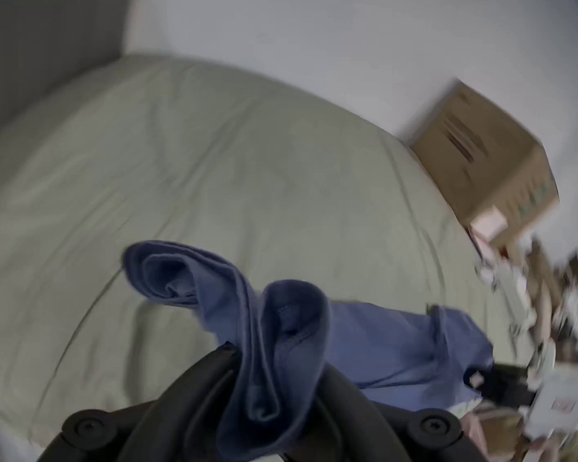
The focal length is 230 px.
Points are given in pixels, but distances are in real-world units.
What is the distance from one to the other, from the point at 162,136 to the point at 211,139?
0.10 metres

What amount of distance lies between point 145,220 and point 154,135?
207mm

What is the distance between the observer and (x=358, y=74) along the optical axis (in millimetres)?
868

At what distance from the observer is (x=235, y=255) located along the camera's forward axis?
0.28 meters

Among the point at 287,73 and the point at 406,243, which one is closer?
the point at 406,243

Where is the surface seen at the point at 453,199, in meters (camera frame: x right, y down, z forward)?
(0.707, -0.138, 0.840)

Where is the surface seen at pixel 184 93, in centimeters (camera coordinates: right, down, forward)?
(-26.6, -37.4, 50.8)

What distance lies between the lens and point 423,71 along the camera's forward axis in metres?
0.83

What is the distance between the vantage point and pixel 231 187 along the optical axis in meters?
0.35

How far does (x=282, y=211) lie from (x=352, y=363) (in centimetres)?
24.5

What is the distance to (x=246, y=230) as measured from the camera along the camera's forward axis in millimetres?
316

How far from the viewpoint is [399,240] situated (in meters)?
0.47

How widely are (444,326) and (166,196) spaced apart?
0.50 meters

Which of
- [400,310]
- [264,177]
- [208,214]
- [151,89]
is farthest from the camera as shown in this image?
[151,89]

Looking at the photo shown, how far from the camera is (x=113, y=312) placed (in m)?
0.18

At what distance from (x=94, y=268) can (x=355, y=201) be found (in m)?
0.47

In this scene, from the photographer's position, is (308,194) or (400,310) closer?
(400,310)

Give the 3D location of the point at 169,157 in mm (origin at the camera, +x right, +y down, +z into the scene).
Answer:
(-196, -127, 341)

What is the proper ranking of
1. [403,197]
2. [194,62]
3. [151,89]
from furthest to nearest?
[194,62], [403,197], [151,89]

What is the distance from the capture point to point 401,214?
547 millimetres

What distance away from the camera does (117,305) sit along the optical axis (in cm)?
18.6

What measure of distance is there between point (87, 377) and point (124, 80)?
73.9 cm

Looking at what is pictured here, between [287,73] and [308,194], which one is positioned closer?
[308,194]
